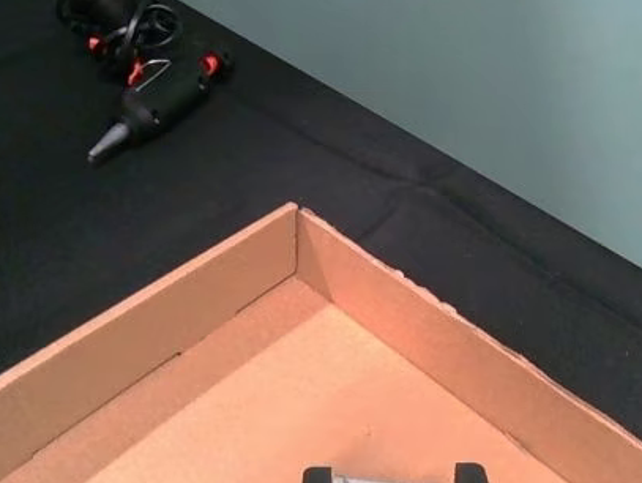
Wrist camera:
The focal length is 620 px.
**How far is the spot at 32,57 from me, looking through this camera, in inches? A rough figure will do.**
16 in.

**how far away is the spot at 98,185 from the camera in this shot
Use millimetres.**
Around 324 mm.

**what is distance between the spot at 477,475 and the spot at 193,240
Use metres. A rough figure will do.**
Somewhere around 0.19 m.

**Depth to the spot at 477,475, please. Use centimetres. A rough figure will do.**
Roughly 15 cm from the viewpoint.

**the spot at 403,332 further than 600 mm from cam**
No.

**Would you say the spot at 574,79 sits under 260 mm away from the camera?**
No.

